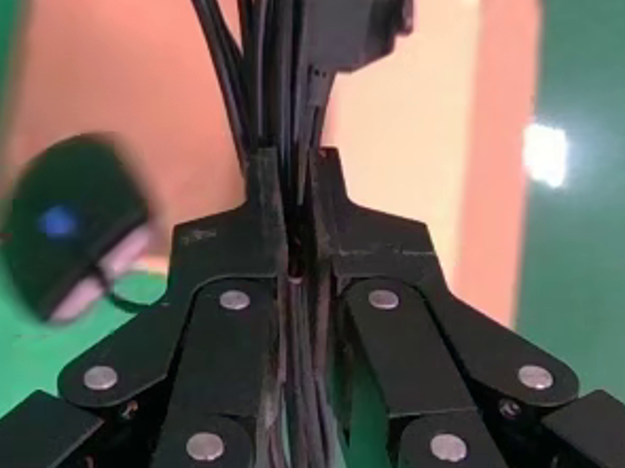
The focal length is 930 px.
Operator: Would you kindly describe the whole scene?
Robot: A black robotic gripper with round silver pins is closed around a bundle of dark cables. Below it are green and orange-pink surfaces with a pale yellowish area, and a bright reflection shows on the green at the right. On the left is a blurry dark rounded object with a blue spot and a pinkish part.
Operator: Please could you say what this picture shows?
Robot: It shows a close view of a black gripper holding dark cables above a green and orange-pink surface, with a blurry dark rounded object on the left.
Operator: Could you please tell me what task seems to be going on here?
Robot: The gripper seems to be handling a bundle of dark cables.
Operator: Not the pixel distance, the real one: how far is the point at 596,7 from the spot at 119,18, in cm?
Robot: approximately 42.8 cm
